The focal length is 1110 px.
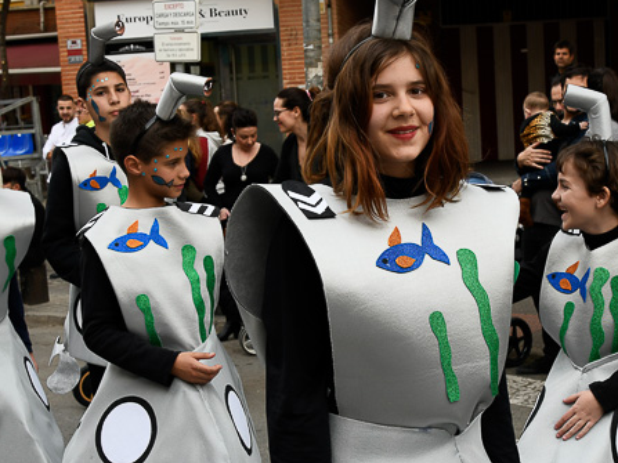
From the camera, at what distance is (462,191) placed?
2.44 m

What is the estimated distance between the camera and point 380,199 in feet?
7.41

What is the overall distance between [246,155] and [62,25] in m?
10.8

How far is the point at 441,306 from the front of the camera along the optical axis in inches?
86.2

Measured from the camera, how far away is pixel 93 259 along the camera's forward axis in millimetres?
3830

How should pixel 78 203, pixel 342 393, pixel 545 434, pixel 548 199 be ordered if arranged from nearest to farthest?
1. pixel 342 393
2. pixel 545 434
3. pixel 78 203
4. pixel 548 199

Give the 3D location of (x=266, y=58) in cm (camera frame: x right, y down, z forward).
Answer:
(-72, -296, 1943)

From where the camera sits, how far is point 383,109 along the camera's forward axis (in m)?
2.31

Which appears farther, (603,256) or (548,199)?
(548,199)

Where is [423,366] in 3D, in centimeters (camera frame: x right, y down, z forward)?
(23, 27, 217)

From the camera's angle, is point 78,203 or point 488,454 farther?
point 78,203

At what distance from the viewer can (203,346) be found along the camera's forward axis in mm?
3907

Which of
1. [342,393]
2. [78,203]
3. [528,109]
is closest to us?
[342,393]

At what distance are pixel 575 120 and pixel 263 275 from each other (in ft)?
16.4

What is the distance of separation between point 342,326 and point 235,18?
650 inches

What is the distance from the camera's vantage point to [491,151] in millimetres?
22188

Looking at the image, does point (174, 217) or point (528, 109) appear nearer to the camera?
point (174, 217)

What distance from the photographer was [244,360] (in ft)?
28.4

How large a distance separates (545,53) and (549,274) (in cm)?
1815

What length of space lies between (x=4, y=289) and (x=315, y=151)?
2.70 metres

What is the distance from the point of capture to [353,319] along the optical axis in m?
2.13

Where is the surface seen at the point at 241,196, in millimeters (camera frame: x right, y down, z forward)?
(-138, -70, 2321)

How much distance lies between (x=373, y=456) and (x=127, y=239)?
187 centimetres
